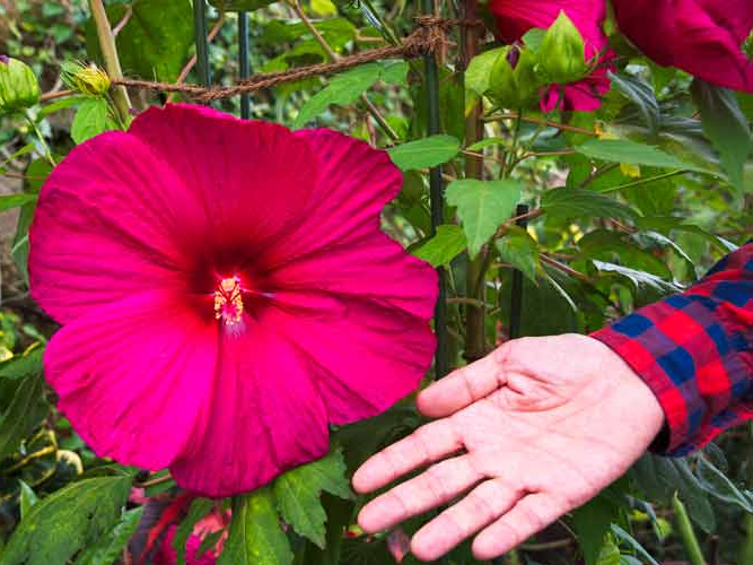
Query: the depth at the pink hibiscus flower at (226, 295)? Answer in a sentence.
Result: From the lens, the pink hibiscus flower at (226, 295) is about 25.6 in away.
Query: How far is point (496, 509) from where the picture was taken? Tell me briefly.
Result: The range from the camera to point (496, 509) is 25.4 in.
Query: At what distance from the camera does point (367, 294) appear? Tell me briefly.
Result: By my estimate, point (367, 294) is 24.8 in from the camera.
